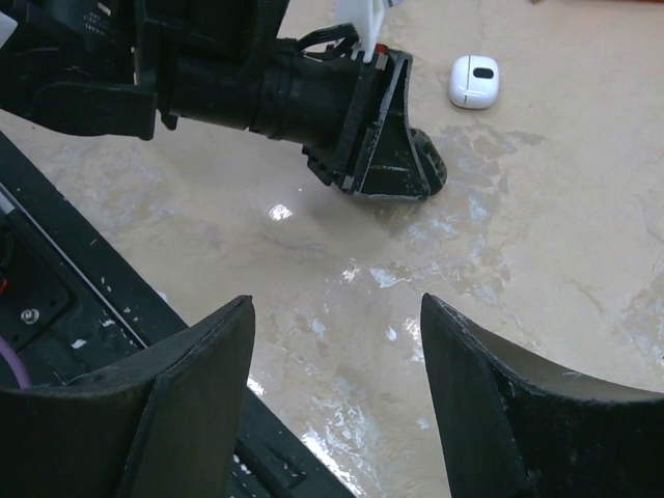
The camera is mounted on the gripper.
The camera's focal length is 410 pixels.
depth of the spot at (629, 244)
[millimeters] Roughly 332 millimeters
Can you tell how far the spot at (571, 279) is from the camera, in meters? Roughly 0.328 meters
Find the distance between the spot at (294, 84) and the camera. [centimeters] Roughly 25.0 centimeters
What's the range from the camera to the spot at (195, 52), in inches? Roughly 8.7 inches
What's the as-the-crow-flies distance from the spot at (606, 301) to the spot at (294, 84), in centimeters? Roughly 28.6 centimeters
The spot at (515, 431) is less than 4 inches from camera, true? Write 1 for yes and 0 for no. 1
